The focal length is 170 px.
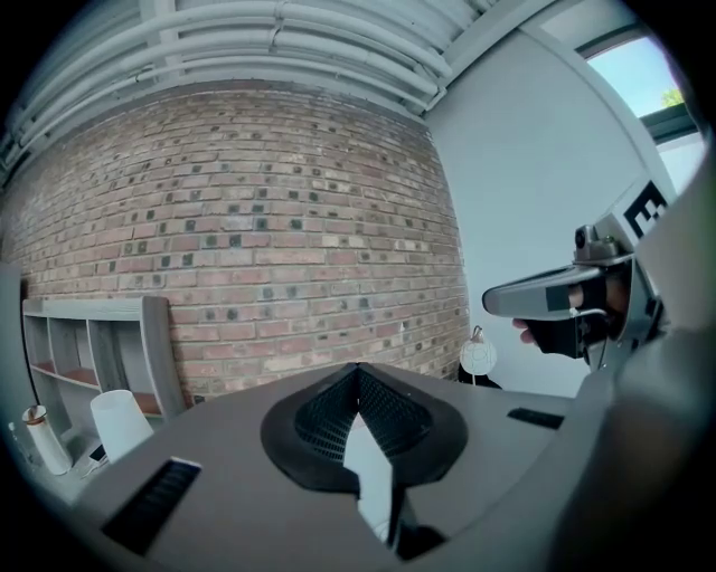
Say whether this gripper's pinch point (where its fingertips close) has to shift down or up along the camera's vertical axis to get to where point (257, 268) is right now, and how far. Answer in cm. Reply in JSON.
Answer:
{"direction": "up", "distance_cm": 10.3}

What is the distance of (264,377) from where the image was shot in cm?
45.9

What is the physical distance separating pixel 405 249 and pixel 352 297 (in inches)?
13.03

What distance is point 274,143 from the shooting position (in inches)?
20.71

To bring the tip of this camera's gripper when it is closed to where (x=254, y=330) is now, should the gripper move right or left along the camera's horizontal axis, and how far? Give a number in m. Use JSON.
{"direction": "left", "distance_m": 0.320}

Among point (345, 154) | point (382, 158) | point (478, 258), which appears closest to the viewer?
point (345, 154)

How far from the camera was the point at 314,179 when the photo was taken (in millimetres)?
584

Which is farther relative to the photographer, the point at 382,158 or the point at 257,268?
the point at 382,158

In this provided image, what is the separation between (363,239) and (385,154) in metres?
0.529

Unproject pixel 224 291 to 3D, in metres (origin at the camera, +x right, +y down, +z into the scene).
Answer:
(-0.401, 0.020, 0.439)

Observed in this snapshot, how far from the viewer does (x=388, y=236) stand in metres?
0.695

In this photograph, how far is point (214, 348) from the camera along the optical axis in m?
0.407

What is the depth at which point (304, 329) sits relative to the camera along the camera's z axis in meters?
0.528

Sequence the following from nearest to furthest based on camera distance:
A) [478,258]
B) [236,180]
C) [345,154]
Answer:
[236,180] < [345,154] < [478,258]

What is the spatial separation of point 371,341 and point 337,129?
0.990 metres

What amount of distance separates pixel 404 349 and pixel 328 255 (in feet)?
1.626

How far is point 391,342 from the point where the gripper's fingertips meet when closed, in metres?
0.589

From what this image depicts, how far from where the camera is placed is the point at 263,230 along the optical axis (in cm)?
50.0

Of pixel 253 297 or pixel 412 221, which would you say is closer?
pixel 253 297

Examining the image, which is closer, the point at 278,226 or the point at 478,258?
the point at 278,226

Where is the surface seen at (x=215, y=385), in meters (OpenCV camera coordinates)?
(-0.442, 0.321, 0.391)

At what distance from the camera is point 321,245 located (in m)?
0.575

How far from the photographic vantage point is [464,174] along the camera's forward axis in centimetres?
82.9

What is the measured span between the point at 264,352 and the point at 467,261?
109.0 cm

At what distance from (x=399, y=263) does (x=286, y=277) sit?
1.494ft

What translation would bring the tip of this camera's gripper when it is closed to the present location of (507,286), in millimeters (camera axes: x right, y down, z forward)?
(118, -52, 3)

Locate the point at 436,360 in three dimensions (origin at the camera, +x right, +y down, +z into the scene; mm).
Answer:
(403, 380, 754)
